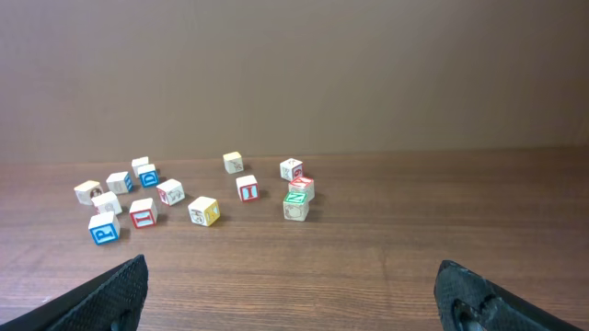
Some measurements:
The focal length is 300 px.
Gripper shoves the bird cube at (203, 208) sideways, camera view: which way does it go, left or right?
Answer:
left
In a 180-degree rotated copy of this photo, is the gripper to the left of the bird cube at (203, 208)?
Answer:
yes
